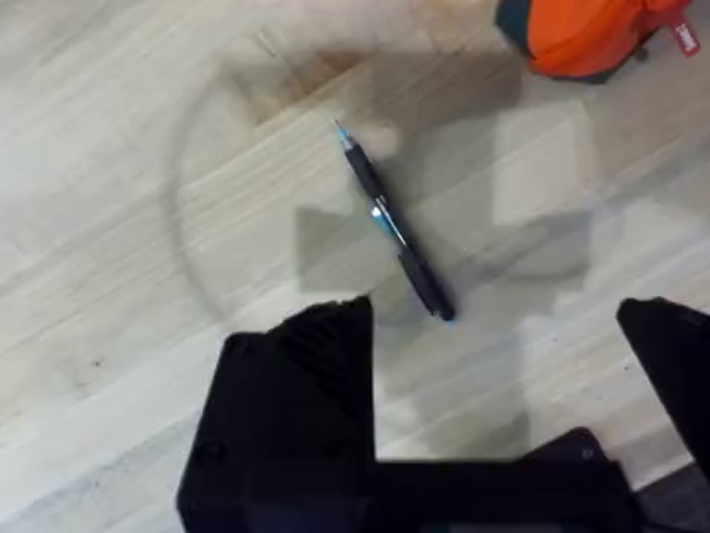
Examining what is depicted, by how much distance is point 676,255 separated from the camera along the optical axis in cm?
35.0

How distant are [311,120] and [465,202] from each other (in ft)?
0.36

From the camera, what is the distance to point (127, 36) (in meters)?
0.32

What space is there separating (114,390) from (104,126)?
0.17 m

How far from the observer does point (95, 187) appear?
34.1 centimetres

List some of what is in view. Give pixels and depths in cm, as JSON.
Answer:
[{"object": "dark pen", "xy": [398, 237], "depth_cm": 34.3}]

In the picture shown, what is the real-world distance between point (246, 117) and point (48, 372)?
218 mm

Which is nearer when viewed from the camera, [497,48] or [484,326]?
[497,48]

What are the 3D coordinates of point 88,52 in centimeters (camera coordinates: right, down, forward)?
(-15.5, -12.5, 32.2)

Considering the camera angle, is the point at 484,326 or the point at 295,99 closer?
the point at 295,99

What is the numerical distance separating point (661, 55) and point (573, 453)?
0.878 feet

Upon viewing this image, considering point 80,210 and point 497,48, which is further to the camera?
point 80,210

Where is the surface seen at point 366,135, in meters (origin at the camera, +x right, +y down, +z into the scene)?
(0.007, -0.080, 0.332)

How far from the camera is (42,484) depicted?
391 mm

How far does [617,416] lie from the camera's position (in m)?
0.38

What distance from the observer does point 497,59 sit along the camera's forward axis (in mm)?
321

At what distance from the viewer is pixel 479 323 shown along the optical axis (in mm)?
362

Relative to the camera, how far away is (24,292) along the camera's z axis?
35.7cm
